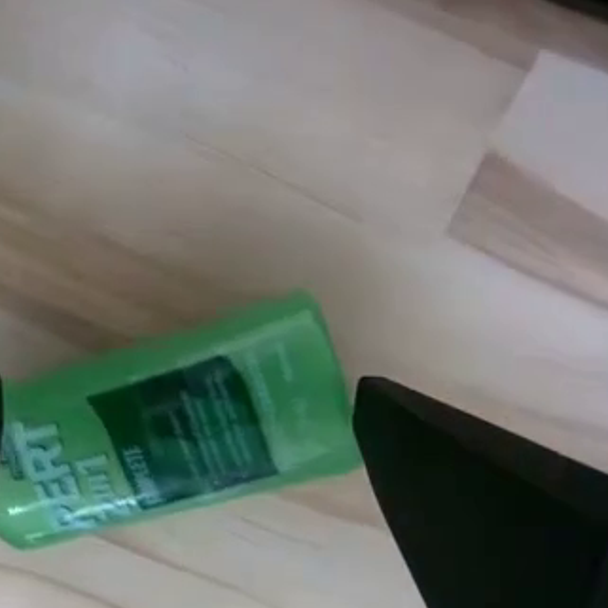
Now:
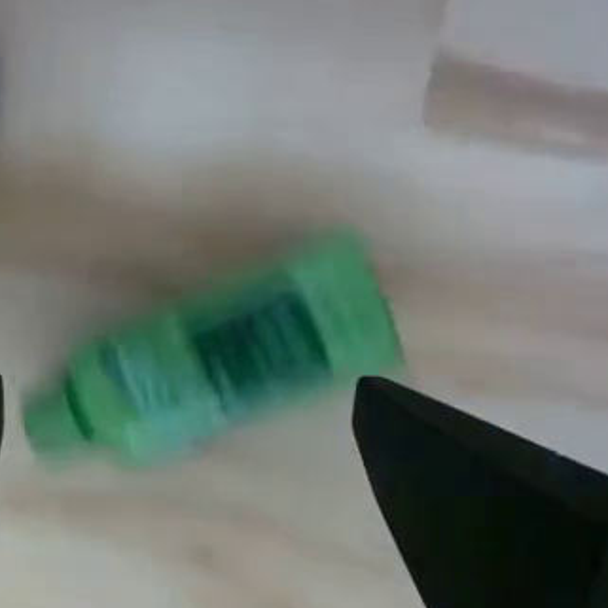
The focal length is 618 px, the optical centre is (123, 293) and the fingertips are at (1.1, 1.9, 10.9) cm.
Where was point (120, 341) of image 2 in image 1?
[14, 407]
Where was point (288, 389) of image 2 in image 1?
[218, 484]
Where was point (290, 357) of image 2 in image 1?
[224, 448]
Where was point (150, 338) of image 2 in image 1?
[61, 393]
